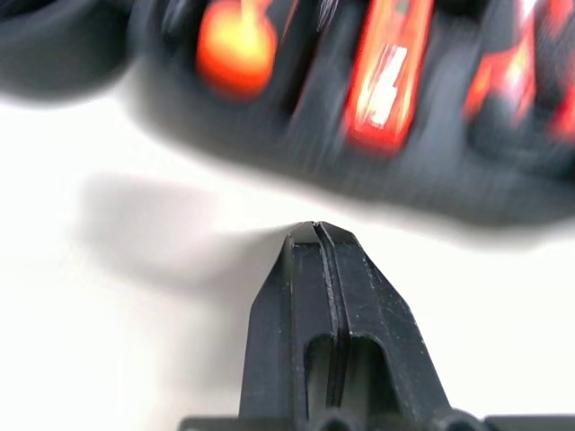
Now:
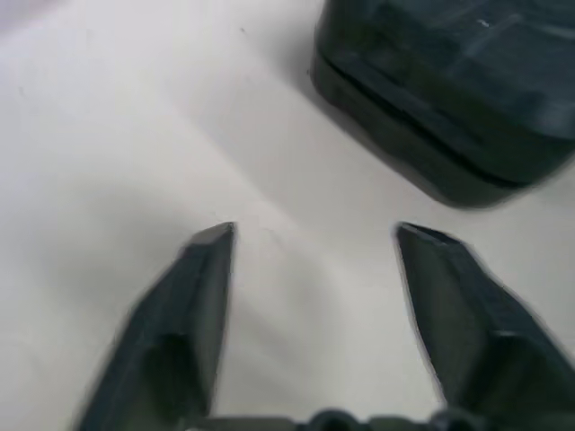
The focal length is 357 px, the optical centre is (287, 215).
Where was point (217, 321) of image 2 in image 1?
on the gripper
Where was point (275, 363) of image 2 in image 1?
out of view
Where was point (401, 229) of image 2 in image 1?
on the gripper
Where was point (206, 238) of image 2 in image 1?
on the gripper
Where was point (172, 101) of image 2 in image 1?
out of view
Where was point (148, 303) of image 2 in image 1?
on the gripper
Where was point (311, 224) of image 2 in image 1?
out of view
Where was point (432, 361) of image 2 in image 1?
on the gripper
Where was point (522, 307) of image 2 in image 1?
on the gripper
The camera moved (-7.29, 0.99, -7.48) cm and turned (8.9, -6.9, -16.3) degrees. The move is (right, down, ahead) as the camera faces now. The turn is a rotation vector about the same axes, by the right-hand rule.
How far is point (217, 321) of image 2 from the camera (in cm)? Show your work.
Same point in image 1: it moves with the camera, so can't triangulate
Depth by eye ≈ 7.8 cm
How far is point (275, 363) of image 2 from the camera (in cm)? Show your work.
Same point in image 1: out of view, so can't triangulate
Depth by eye ≈ 11.5 cm
